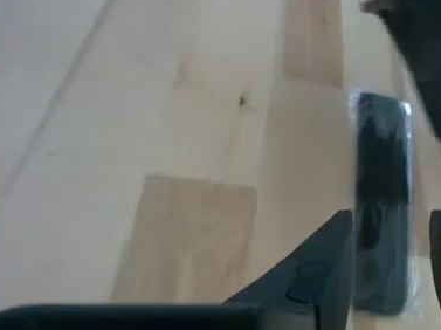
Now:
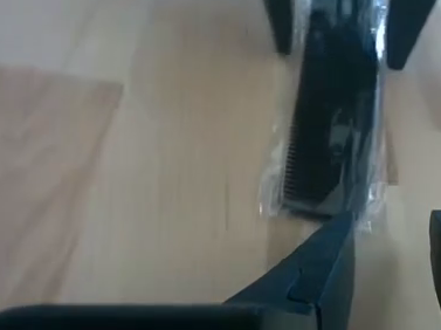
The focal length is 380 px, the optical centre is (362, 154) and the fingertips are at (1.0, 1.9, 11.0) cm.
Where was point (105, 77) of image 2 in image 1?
[245, 183]
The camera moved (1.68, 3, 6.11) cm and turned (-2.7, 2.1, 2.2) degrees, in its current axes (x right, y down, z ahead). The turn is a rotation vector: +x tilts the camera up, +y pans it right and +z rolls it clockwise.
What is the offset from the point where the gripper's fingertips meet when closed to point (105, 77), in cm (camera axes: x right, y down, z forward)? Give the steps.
Same point in image 1: (245, 183)
Lens distortion: small
Without the rotation = (245, 183) rotated by (2.7, -2.1, -2.2) degrees = (231, 170)
Disparity in x = 231 − 105 = 126 px
Pixels from centre = 231 − 362 = -131 px
Depth = (focal length × move right − pixels from centre × move ahead) ÷ disparity = (380 × 1.68 − (-131) × 6.11) ÷ 126 = (638.4 − (-800.41)) ÷ 126 = 1438.81 ÷ 126 = 11.4 cm
Right of the camera = (x − centre x) × depth ÷ focal length = (105 − 362) × 11.4 ÷ 380 = -7.7 cm
Down from the camera = (y − centre y) × depth ÷ focal length = (77 − 154) × 11.4 ÷ 380 = -2.3 cm
Offset = (right, down, depth) − fingertips = (-7.7, -2.3, 11.4) − (1.0, 1.9, 11.0) = (-8.7, -4.2, 0.4) cm
Between the fingers? no
